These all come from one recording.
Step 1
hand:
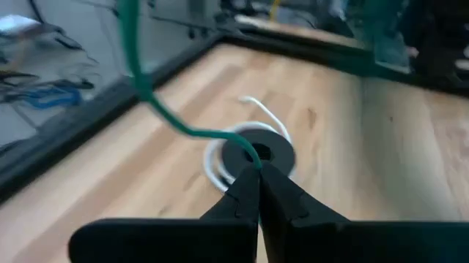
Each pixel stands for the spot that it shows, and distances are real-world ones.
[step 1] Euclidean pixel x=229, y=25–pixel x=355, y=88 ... 27.5 centimeters
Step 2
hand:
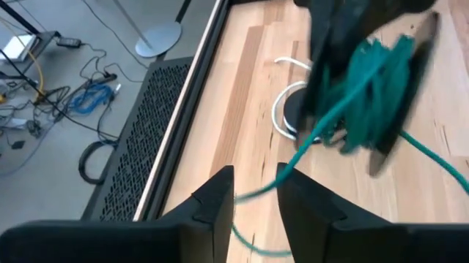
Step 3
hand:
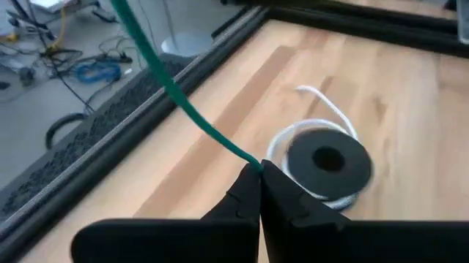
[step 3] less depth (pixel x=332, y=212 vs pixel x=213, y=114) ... pixel x=332, y=212
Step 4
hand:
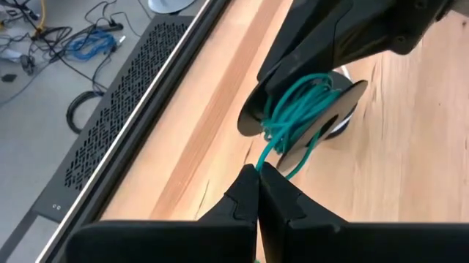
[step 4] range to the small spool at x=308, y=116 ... 11.5 centimeters
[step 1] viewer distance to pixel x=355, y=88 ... 36.5 centimeters
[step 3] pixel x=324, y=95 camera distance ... 27.2 centimeters
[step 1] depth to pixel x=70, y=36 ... 231.4 centimeters
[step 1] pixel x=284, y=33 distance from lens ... 47.1 centimeters
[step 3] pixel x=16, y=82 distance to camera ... 160.4 centimeters
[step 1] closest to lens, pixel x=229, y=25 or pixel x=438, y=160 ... pixel x=438, y=160
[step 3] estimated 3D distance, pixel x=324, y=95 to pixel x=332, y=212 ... 23.3 centimeters
